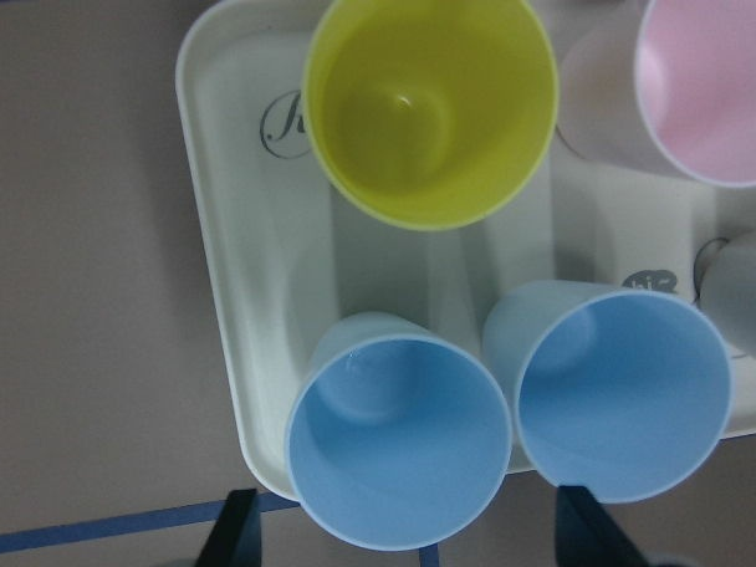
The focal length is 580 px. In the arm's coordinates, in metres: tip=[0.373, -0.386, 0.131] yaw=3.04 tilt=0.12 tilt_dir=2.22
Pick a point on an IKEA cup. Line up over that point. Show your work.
IKEA cup: pixel (398, 445)
Going straight down, the gripper lands at: (367, 375)
Offset right in the picture ≈ 0.010 m
Offset up in the picture ≈ -0.023 m
Picture right, in the arm's axes = (cos(yaw), sin(yaw)) = (cos(3.04), sin(3.04)) = (-0.995, 0.101)
Picture up, in the arm's axes = (-sin(yaw), cos(yaw)) = (-0.101, -0.995)
Move = offset right × picture right + offset up × picture up = 0.010 × (-0.995, 0.101) + (-0.023) × (-0.101, -0.995) = (-0.008, 0.024) m
New position = tip + move = (0.373, -0.386) + (-0.008, 0.024) = (0.365, -0.362) m
Length of the move = √((-0.008)² + 0.024²) = 0.025 m
Lined up before the move (within 0.02 m)? 0.025 ≥ 0.02, so no
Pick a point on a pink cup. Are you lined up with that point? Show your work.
Pink cup: pixel (699, 88)
Going straight down, the gripper lands at: (367, 375)
Offset right in the picture ≈ 0.139 m
Offset up in the picture ≈ 0.128 m
Picture right, in the arm's axes = (cos(yaw), sin(yaw)) = (cos(3.04), sin(3.04)) = (-0.995, 0.101)
Picture up, in the arm's axes = (-sin(yaw), cos(yaw)) = (-0.101, -0.995)
Move = offset right × picture right + offset up × picture up = 0.139 × (-0.995, 0.101) + 0.128 × (-0.101, -0.995) = (-0.151, -0.113) m
New position = tip + move = (0.373, -0.386) + (-0.151, -0.113) = (0.222, -0.499) m
Length of the move = √((-0.151)² + (-0.113)²) = 0.189 m
Lined up (within 0.02 m)? 0.189 ≥ 0.02, so no
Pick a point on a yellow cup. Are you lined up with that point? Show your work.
Yellow cup: pixel (430, 106)
Going straight down, the gripper lands at: (367, 375)
Offset right in the picture ≈ 0.027 m
Offset up in the picture ≈ 0.122 m
Picture right, in the arm's axes = (cos(yaw), sin(yaw)) = (cos(3.04), sin(3.04)) = (-0.995, 0.101)
Picture up, in the arm's axes = (-sin(yaw), cos(yaw)) = (-0.101, -0.995)
Move = offset right × picture right + offset up × picture up = 0.027 × (-0.995, 0.101) + 0.122 × (-0.101, -0.995) = (-0.039, -0.119) m
New position = tip + move = (0.373, -0.386) + (-0.039, -0.119) = (0.334, -0.505) m
Length of the move = √((-0.039)² + (-0.119)²) = 0.125 m
Lined up (within 0.02 m)? 0.125 ≥ 0.02, so no
